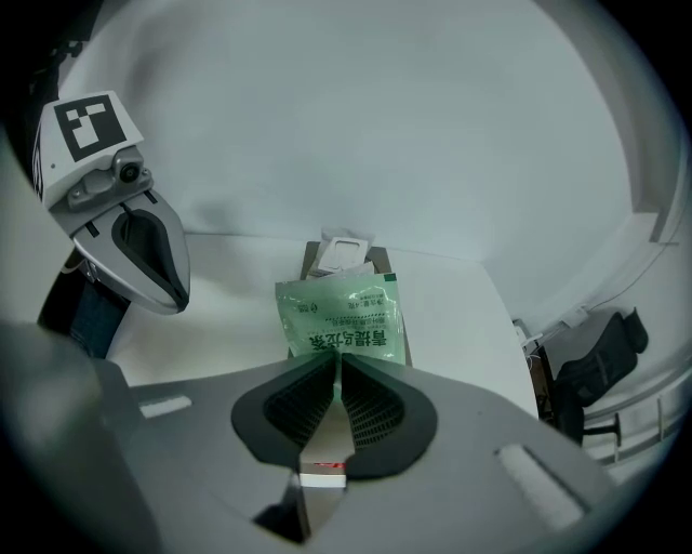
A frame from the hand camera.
Prompt: What distance separates the green packet @ x=347, y=317 from the camera, in centimeters? A rough figure will do.
Response: Approx. 11 cm

Prompt: Tell me the distance from the viewpoint to point x=263, y=147. In centimeters, please. A rough figure will do.
Response: Approx. 20 cm

Prompt: Camera-to-point x=377, y=330 range, in centimeters? A rough figure will do.
Response: Approx. 11 cm

Prompt: Let me know the depth of point x=412, y=310. In centimeters, please. A rough figure will do.
Response: Approx. 26 cm

Prompt: Does point x=477, y=356 appear deeper in the image than point x=315, y=342?
Response: Yep

